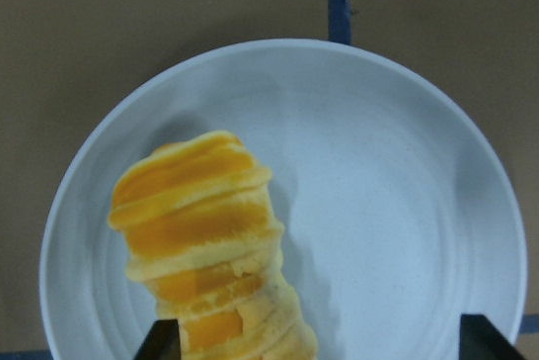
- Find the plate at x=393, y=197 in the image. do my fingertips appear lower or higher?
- Lower
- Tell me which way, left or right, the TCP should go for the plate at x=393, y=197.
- Right
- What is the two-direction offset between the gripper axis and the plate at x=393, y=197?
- Right by 0.039 m, up by 0.035 m
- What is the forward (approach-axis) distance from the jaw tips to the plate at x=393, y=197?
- 0.056 m
